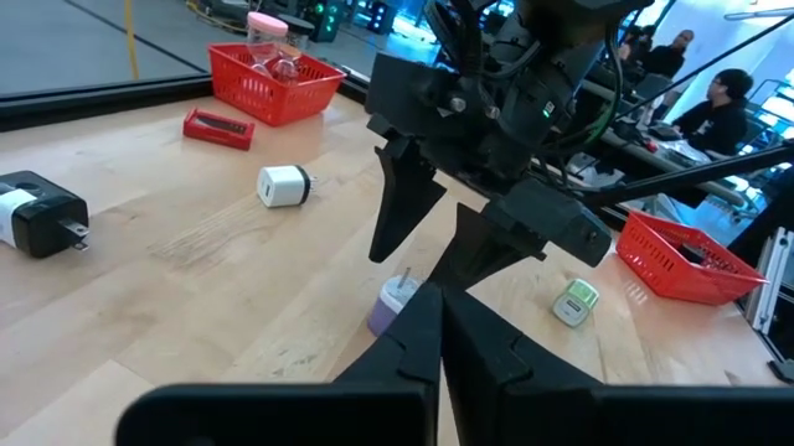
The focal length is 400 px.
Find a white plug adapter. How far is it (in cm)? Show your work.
Location: (285, 181)
Opposite edges: (257, 187), (310, 184)
Apparent size = sqrt((310 - 257)^2 + (187 - 184)^2) = 53 px
Real size ≈ 4.4 cm
Distance = focal length * real size / apparent size = 400 * 4.4 / 53 = 33.2 cm
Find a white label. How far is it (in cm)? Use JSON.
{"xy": [17, 197], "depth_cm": 20.8}
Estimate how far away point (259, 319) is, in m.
0.243
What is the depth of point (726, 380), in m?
0.377
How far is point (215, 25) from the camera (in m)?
3.565
